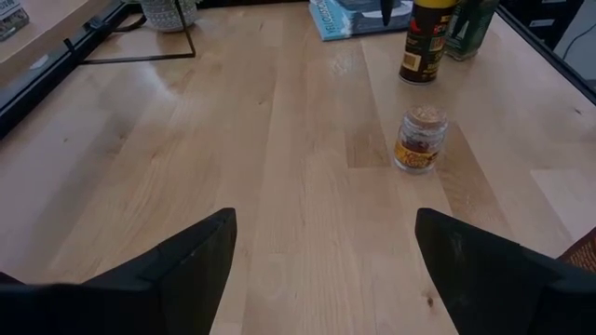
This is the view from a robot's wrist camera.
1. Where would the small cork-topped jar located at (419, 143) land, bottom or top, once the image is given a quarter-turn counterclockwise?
top
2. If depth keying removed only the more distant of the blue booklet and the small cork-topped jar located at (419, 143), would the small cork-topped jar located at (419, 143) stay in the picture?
yes
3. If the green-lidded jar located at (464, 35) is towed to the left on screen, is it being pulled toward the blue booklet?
yes
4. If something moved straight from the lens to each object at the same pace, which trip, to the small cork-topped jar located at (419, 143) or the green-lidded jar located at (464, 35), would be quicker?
the small cork-topped jar
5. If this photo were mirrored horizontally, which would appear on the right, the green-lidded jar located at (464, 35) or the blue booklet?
the blue booklet
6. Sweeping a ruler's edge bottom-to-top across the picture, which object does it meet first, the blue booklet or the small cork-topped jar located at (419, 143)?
the small cork-topped jar
